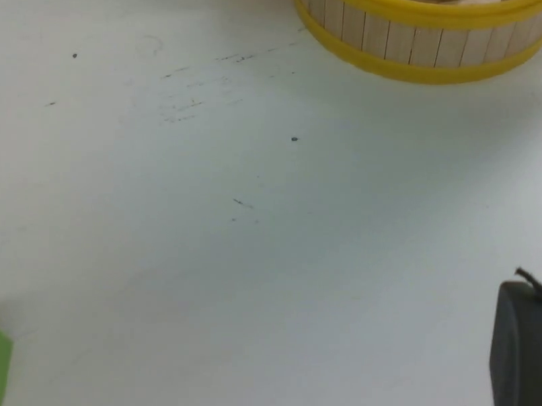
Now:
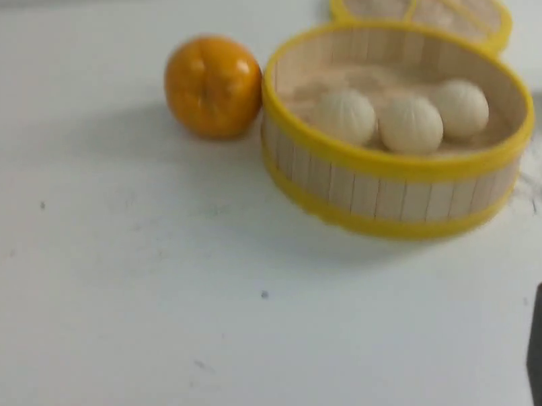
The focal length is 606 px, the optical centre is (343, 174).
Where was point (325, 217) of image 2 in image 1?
[359, 64]
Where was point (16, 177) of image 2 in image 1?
[53, 28]
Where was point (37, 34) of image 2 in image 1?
out of view
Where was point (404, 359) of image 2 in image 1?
[436, 200]
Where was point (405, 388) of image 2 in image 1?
[438, 225]
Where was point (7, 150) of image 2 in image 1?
[39, 0]
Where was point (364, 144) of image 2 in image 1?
out of view
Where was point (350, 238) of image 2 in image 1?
[383, 85]
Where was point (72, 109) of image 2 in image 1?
out of view
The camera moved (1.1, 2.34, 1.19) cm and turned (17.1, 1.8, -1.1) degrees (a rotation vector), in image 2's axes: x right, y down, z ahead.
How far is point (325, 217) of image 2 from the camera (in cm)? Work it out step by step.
In image 1: (359, 64)
Lens distortion: small
Corrected for the turn = (359, 64) rotated by (-17.1, -1.8, 1.1) degrees = (340, 247)
Shift in y = 247 - 217 = 30 px
Pixels from centre = 247 - 174 = 73 px
Depth = (focal length * move down - pixels from centre * move ahead) / shift = (606 * 2.34 - 73 * 1.19) / 30 = (1418.04 - 86.87) / 30 = 1331.17 / 30 = 44.4 cm
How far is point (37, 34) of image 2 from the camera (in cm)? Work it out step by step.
In image 1: out of view, so can't triangulate
Depth ~ 62.6 cm
